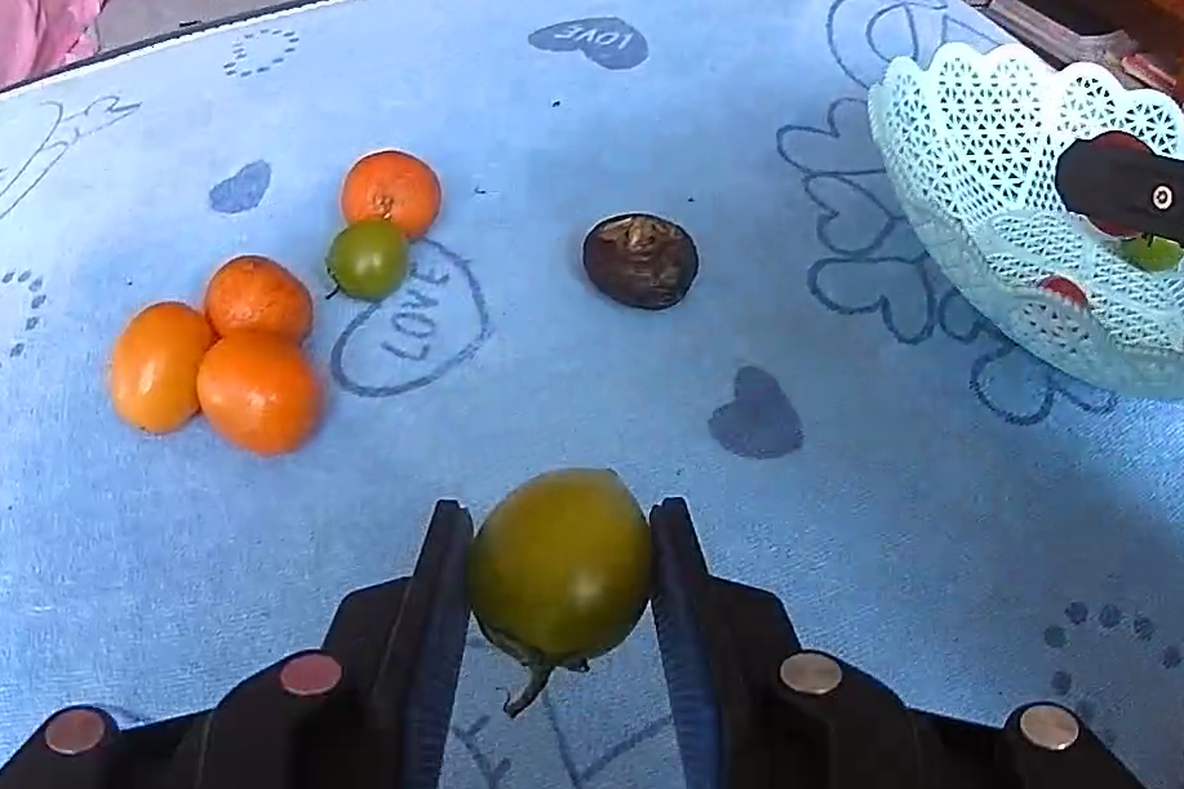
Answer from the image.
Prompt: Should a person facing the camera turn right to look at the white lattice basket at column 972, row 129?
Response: no

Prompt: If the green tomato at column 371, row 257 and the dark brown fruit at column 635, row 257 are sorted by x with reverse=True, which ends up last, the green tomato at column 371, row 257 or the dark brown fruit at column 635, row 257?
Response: the green tomato

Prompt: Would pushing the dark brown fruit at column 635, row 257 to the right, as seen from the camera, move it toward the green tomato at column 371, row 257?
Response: no

